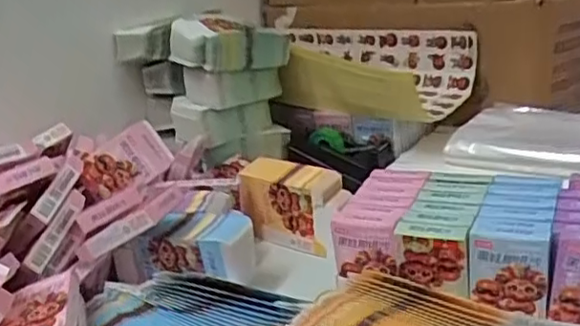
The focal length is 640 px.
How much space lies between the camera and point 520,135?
0.89m

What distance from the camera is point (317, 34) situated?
113.5cm

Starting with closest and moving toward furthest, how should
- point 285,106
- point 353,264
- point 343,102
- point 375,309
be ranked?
point 375,309, point 353,264, point 343,102, point 285,106

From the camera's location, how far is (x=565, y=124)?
0.87m

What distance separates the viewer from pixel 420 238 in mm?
586

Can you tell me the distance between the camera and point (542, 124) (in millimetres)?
901

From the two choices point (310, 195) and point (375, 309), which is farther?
point (310, 195)

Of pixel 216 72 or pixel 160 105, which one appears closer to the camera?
pixel 216 72

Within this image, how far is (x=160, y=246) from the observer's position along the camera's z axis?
2.208 ft

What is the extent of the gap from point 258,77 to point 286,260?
27.5 centimetres

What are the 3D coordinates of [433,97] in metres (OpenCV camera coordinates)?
(0.229, -0.105, 1.028)

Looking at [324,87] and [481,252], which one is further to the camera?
[324,87]

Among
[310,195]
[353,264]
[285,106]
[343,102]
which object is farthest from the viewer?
[285,106]

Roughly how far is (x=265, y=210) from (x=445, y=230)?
0.28m

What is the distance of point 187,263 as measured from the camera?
672mm

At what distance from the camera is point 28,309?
54.2cm

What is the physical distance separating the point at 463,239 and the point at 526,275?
0.06m

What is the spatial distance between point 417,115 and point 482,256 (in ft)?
1.25

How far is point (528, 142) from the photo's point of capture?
85.6cm

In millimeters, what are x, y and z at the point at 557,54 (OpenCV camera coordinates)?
(443, -179, 1066)

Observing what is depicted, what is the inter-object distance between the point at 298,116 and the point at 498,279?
0.49 metres

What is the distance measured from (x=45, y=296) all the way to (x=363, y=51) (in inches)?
28.78

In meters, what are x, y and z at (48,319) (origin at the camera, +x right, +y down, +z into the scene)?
(-0.197, 0.128, 0.522)
